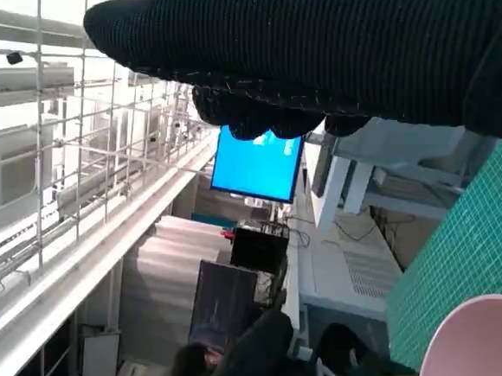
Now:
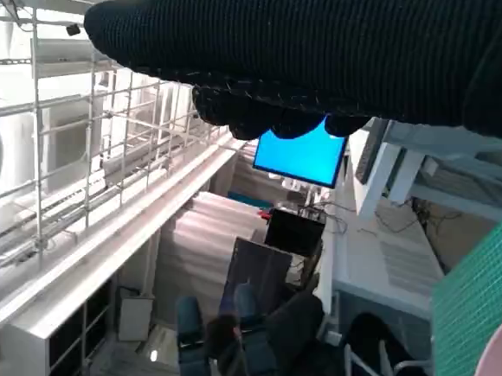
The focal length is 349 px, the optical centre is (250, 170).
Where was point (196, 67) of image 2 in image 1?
on the gripper
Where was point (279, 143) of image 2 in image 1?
[234, 163]
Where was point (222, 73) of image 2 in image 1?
on the gripper
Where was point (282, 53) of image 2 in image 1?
on the gripper
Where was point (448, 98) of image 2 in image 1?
on the gripper
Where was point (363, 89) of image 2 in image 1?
on the gripper
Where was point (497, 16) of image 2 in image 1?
on the gripper
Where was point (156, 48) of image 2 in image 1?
on the gripper
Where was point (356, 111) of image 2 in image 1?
on the gripper
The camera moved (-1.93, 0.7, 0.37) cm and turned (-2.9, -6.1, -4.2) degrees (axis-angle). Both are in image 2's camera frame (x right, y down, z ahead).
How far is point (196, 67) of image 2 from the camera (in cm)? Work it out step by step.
Same point in image 1: it moves with the camera, so can't triangulate
Depth: about 6.9 cm
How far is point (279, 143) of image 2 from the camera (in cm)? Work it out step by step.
Same point in image 1: (234, 163)
Lens distortion: small
With the camera's turn undone = (234, 163) rotated by (2.9, 6.1, 4.2) degrees = (272, 145)
Parallax in x = 272 - 279 = -7 px, too small to triangulate
Depth: about 100.2 cm
